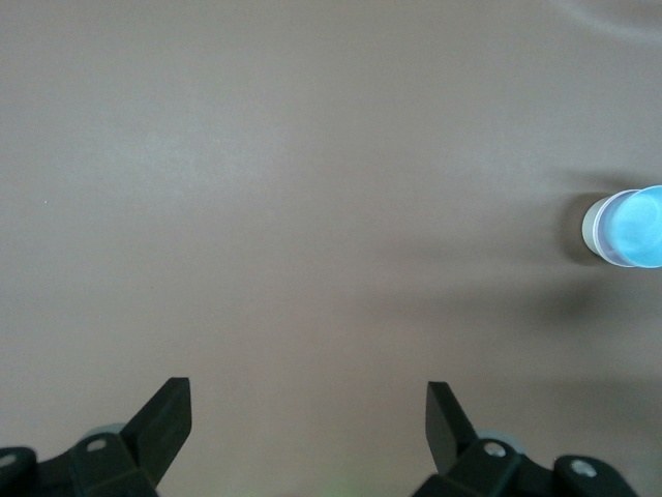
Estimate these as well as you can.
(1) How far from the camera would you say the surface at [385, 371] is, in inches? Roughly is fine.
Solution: 27
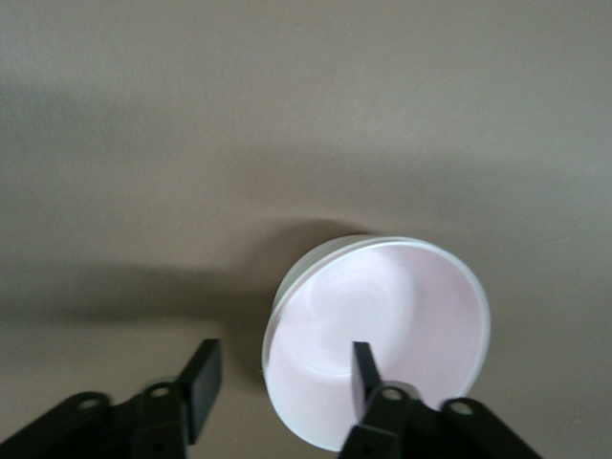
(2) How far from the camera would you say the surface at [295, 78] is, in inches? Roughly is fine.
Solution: 7
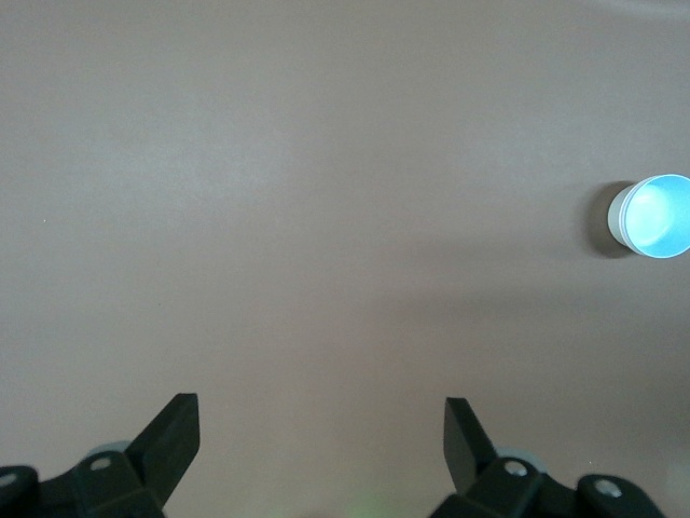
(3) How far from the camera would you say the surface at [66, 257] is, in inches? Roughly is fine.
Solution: 25
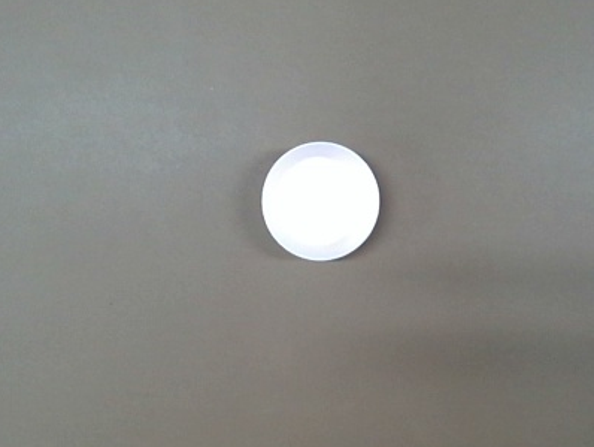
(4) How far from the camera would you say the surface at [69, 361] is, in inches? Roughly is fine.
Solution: 26
